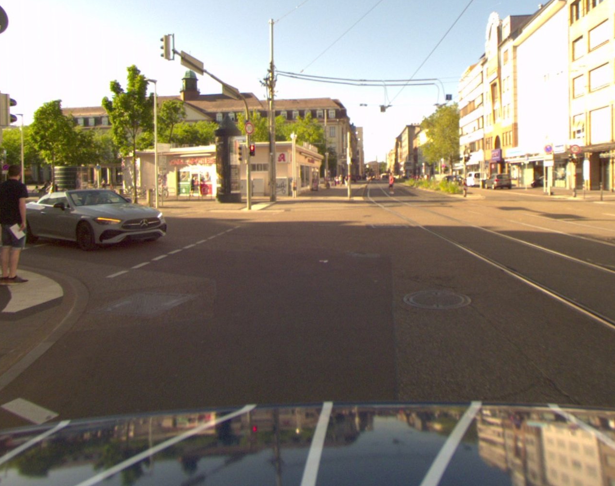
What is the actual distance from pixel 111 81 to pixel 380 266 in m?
23.9

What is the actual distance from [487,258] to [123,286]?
21.2 ft

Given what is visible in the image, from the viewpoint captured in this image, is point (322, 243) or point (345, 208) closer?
point (322, 243)

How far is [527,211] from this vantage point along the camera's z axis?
1687 cm

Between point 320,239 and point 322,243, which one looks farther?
point 320,239

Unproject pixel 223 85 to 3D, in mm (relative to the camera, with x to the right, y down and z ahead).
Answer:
(-3518, -6653, 17947)

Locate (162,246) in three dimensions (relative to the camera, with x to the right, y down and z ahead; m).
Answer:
(-3.61, 0.03, 11.31)

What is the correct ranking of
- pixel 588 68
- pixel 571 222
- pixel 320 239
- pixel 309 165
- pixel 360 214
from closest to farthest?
pixel 320 239, pixel 571 222, pixel 360 214, pixel 588 68, pixel 309 165

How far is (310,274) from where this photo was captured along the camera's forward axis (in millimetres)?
7680

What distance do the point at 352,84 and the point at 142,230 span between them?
18326 millimetres

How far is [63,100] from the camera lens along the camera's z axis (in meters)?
31.0

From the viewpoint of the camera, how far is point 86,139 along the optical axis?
44.2 m

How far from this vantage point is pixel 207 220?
16.9m

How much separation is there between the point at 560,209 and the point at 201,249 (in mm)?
15447

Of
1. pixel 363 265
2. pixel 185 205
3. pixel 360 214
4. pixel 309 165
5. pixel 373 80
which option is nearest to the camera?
pixel 363 265

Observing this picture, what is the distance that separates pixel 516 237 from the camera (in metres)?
10.6

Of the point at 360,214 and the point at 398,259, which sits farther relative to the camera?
the point at 360,214

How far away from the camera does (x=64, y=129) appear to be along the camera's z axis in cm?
3168

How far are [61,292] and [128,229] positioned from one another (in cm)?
334

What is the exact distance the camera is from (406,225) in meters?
13.4

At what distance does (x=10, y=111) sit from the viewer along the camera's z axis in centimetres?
745

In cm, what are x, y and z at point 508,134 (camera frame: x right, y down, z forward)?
(2470, -1328, 5136)

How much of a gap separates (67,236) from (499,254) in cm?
959
